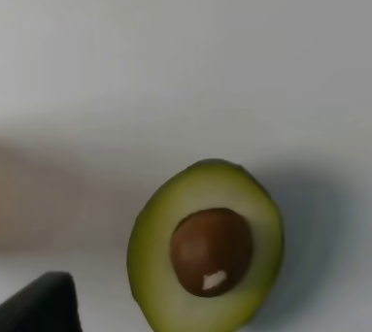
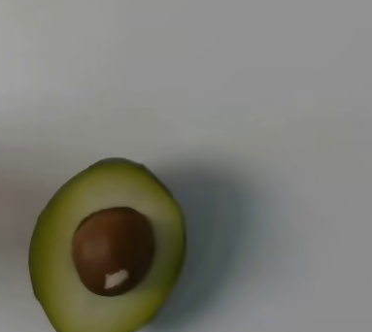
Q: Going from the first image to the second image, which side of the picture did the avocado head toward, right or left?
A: Left
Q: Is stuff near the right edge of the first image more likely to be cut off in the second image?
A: No
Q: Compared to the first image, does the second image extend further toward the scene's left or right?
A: Right
